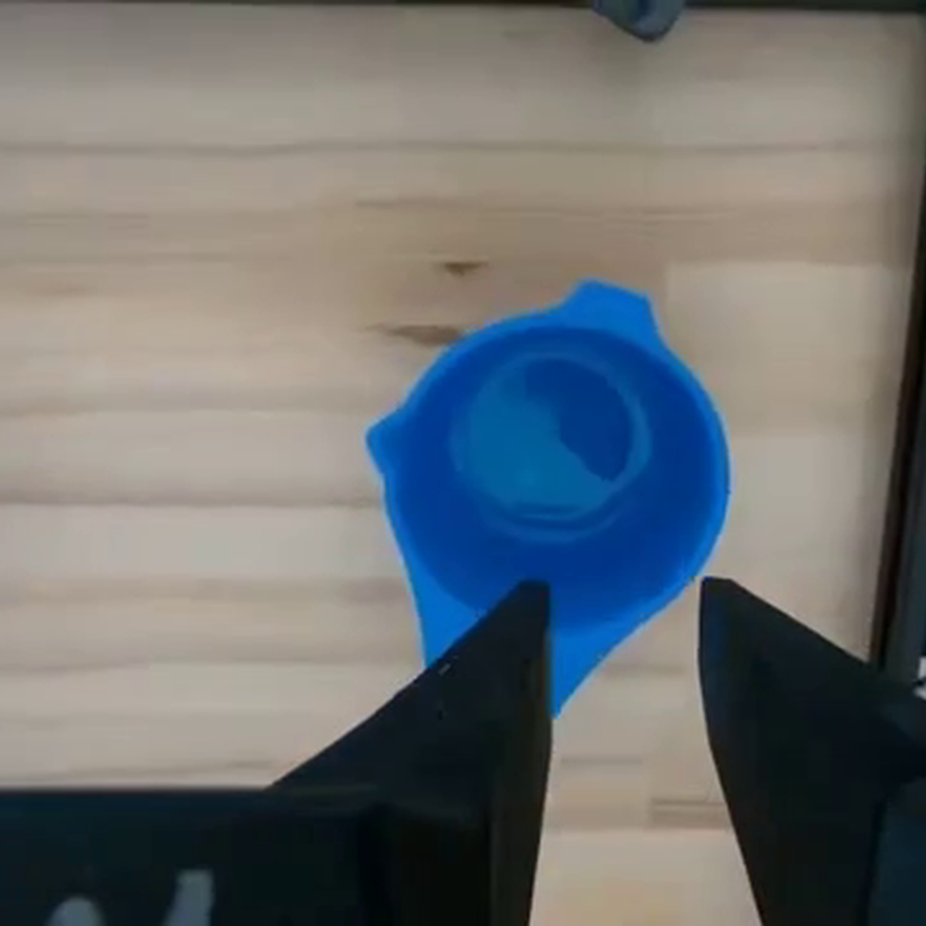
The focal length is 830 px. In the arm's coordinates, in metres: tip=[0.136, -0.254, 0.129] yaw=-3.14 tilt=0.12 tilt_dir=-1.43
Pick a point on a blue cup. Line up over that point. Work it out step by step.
Blue cup: pixel (546, 448)
Spot straight below the gripper: (595, 413)
Error right in the picture ~ -0.014 m
Error up in the picture ~ -0.010 m
Picture right, in the arm's axes = (cos(yaw), sin(yaw)) = (cos(-3.14), sin(-3.14)) = (-1.000, -0.002)
Picture up, in the arm's axes = (-sin(yaw), cos(yaw)) = (0.002, -1.000)
Move = error right * picture right + error up * picture up = -0.014 * (-1.000, -0.002) + (-0.010) * (0.002, -1.000) = (0.014, 0.010) m
New position = tip + move = (0.136, -0.254) + (0.014, 0.010) = (0.150, -0.244) m
Distance to move = sqrt(0.014**2 + 0.010**2) = 0.017 m
Lined up before moving (within 0.02 m)? 0.017 < 0.02, so yes
